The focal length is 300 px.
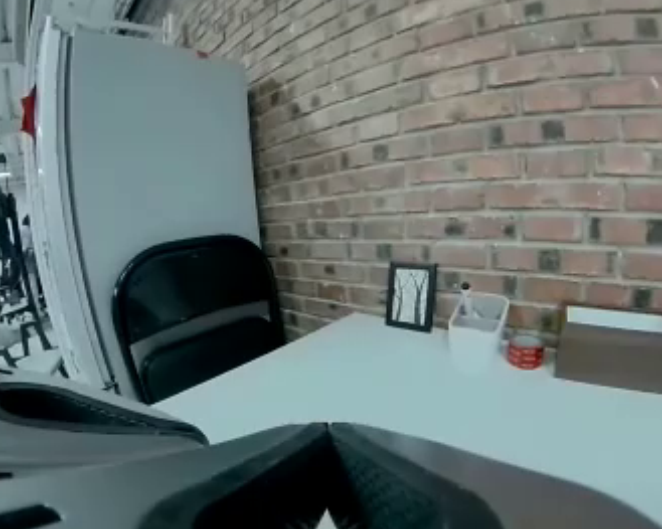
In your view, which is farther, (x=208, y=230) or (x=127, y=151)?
(x=208, y=230)

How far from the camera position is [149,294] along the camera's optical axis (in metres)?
0.627

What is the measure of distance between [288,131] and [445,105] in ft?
1.558

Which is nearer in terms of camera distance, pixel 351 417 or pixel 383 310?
pixel 351 417

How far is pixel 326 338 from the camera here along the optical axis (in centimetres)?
67.3

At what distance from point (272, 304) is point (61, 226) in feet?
1.929

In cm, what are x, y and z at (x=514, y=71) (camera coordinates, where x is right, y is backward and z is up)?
(33.9, -46.6, 36.5)

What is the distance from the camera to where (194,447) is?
0.106 m

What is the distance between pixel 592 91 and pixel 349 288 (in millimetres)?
700

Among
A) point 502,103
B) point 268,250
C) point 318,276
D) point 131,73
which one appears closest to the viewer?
point 502,103

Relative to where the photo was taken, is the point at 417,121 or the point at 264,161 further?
the point at 264,161

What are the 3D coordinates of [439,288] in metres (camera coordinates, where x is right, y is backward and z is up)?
(0.244, -0.656, -0.053)

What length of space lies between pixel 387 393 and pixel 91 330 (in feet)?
2.100

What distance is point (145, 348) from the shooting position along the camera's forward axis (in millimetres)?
647

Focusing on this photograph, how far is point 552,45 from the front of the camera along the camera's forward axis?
0.408 metres

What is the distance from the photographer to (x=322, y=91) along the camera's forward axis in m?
0.760

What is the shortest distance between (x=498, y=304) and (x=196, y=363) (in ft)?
2.338

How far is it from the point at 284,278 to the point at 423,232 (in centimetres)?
51.6

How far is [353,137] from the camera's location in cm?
72.8

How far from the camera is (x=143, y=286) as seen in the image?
0.617 m

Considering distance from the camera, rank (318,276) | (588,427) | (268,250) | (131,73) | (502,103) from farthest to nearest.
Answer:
(268,250) → (318,276) → (131,73) → (502,103) → (588,427)

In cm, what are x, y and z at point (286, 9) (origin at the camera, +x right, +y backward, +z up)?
(-13.6, -77.7, 78.4)

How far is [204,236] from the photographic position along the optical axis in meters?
0.740
